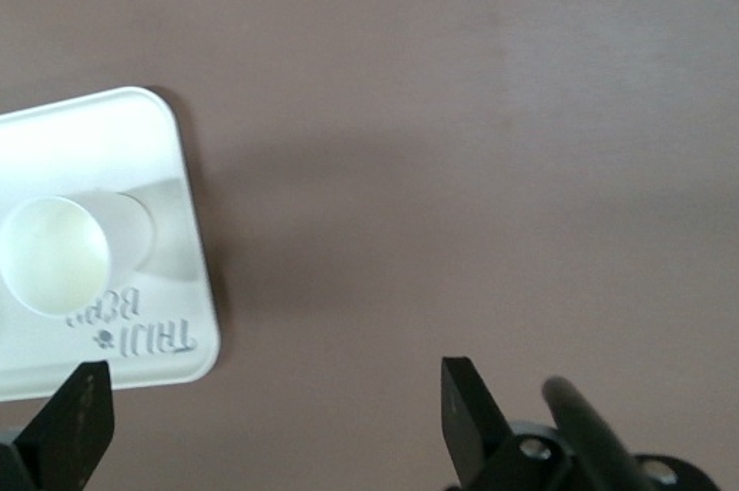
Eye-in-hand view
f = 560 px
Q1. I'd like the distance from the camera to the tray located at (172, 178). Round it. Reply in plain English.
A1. The tray located at (172, 178) has a depth from the camera of 41 cm.

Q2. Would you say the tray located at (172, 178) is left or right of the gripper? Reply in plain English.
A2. To grasp the tray located at (172, 178), the jaws have to slide left.

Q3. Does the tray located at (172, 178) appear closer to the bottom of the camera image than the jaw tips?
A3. No.

